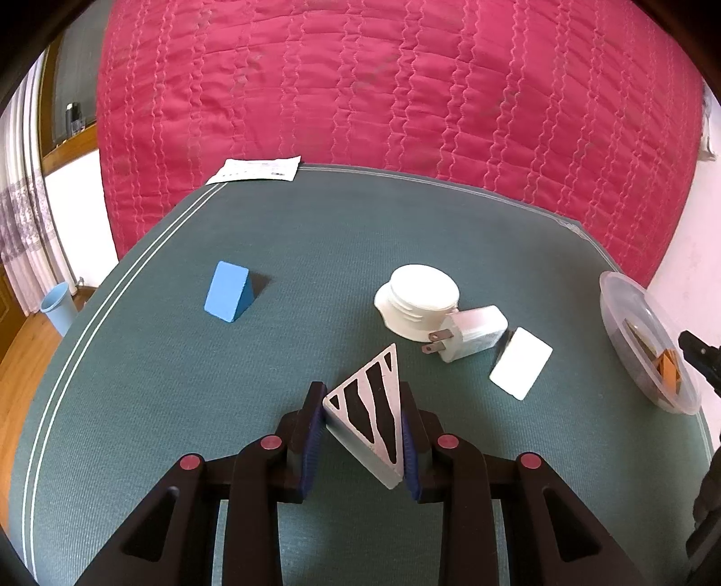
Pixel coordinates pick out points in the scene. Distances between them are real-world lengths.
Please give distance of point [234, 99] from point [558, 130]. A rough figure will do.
63 cm or so.
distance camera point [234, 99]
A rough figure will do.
Depth: 35 cm.
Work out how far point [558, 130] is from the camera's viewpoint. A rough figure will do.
The depth is 35 cm.
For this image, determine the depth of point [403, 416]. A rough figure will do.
Roughly 9 cm from the viewpoint.
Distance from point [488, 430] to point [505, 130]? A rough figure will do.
Looks like 52 cm.
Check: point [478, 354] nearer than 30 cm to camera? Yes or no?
yes
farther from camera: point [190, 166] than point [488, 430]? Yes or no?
yes
